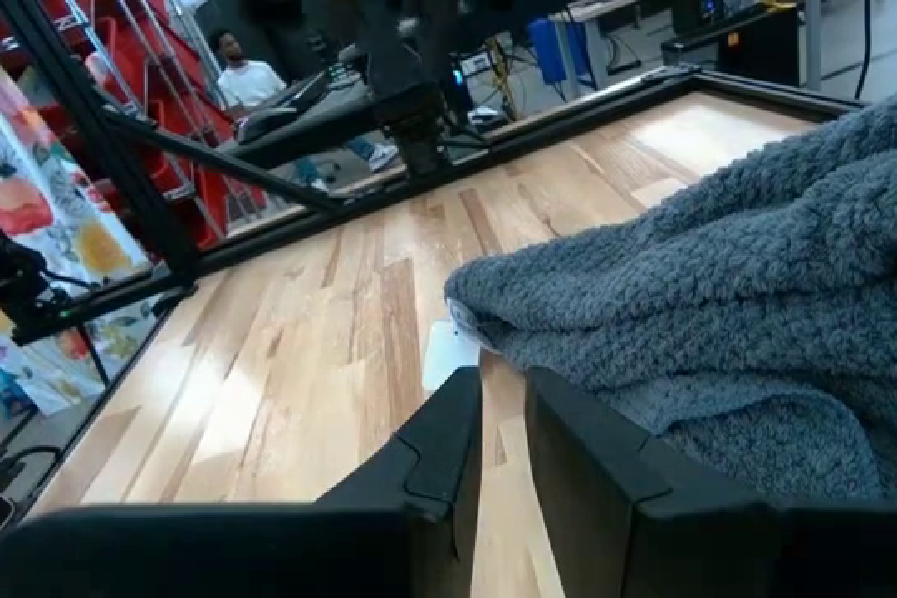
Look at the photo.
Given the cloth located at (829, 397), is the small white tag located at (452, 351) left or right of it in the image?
Left.
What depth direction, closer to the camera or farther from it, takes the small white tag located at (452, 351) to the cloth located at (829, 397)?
Closer.
